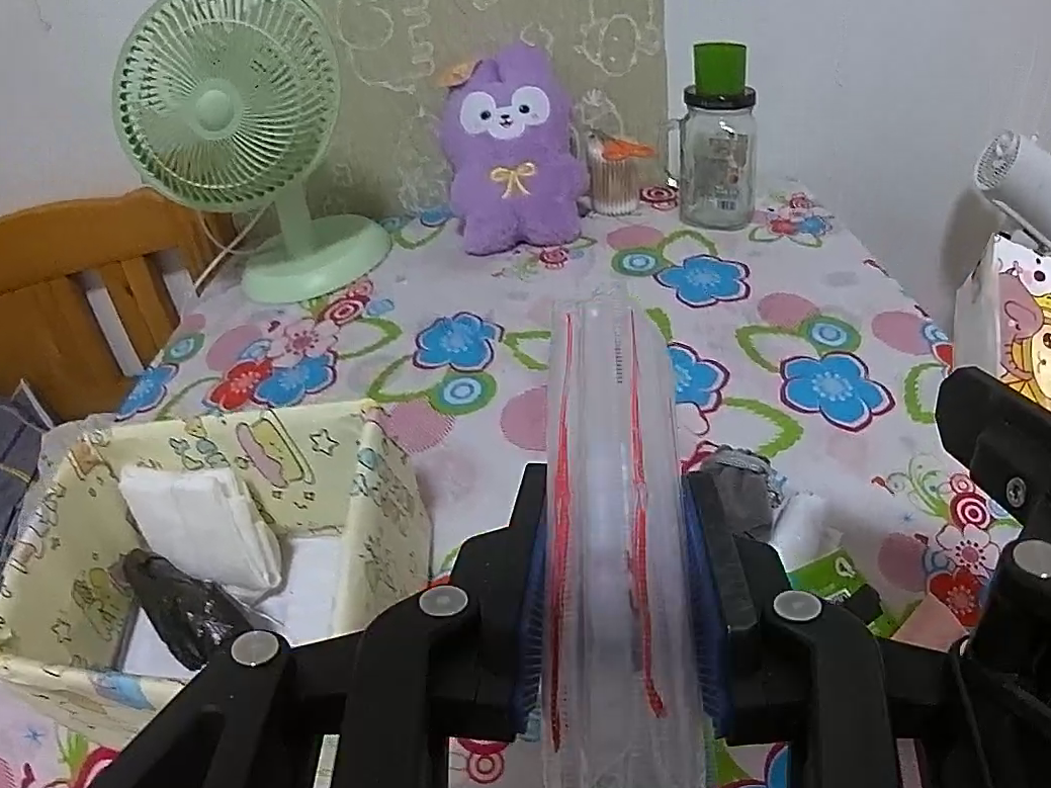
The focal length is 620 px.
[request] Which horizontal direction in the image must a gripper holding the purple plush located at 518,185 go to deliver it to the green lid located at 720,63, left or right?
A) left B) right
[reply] B)
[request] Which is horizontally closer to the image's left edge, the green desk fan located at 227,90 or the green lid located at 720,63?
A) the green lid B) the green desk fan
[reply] B)
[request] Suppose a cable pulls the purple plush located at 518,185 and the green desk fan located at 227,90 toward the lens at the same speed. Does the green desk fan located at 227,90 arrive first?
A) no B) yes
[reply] B)
